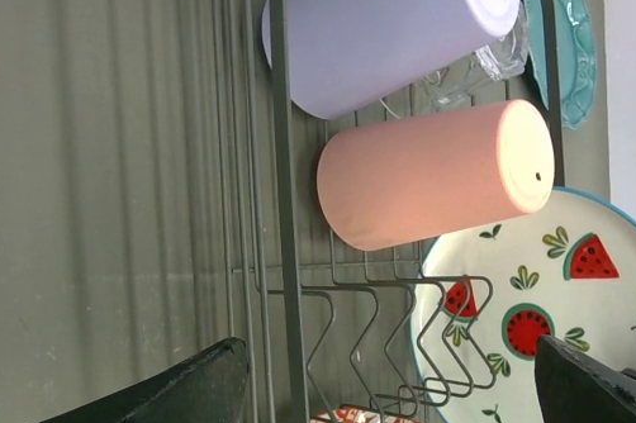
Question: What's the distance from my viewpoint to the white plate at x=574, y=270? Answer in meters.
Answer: 0.334 m.

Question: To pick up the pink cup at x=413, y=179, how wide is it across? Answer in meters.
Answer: The pink cup at x=413, y=179: about 0.067 m.

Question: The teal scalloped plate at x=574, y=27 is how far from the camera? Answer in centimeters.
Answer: The camera is 65.4 cm from the teal scalloped plate at x=574, y=27.

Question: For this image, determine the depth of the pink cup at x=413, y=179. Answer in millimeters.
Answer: It's about 275 mm away.

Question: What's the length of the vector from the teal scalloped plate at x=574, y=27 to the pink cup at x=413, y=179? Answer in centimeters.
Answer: ~53.0 cm

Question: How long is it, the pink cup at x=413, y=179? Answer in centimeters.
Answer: It's about 14.5 cm long.

